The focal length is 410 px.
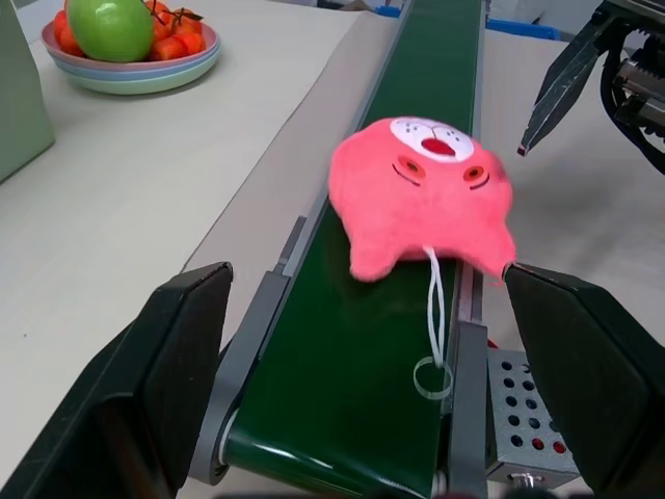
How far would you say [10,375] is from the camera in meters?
0.228

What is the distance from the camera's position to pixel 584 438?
72 millimetres

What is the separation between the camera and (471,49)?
411 millimetres

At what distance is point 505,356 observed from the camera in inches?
8.53

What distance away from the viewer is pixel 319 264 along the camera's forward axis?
212mm

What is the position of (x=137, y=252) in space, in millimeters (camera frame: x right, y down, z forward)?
(-141, 1, 295)

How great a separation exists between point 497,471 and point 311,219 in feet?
0.519

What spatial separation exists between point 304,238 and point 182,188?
0.169 meters

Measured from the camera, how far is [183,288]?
0.251 ft

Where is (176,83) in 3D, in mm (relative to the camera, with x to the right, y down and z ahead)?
(-168, -179, 436)

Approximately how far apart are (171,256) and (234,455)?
17.8 cm

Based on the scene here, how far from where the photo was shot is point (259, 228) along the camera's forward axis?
317mm

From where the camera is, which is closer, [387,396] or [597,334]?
[597,334]

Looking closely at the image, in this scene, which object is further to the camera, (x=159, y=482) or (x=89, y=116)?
(x=89, y=116)

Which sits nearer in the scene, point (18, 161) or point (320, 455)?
point (320, 455)

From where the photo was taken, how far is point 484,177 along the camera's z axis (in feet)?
0.682

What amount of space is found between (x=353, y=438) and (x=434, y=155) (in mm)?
144

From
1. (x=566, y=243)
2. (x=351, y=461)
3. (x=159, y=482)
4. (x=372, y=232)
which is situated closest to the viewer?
(x=159, y=482)

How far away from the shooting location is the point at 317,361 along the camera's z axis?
0.573ft

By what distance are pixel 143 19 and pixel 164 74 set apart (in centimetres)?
5.1

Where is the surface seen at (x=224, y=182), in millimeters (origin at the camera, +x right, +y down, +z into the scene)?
(-93, -59, 353)

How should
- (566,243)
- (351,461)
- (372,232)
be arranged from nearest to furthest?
(351,461) → (372,232) → (566,243)

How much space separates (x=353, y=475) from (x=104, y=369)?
0.116m
